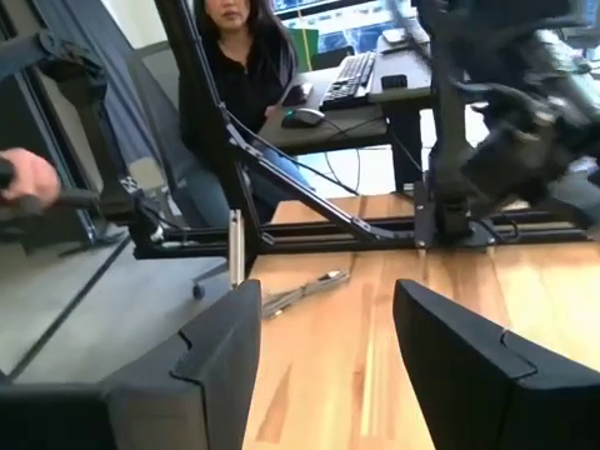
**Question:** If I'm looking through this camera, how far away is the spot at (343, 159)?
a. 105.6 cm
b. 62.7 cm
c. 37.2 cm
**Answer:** a

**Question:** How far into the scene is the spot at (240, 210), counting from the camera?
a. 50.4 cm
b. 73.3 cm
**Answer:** b

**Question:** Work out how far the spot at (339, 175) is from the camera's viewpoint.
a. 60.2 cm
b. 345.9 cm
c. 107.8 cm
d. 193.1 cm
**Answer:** c

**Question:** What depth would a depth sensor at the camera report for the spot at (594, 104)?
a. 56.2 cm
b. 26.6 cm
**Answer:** b

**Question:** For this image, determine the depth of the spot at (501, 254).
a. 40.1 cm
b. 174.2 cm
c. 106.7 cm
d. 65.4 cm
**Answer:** d

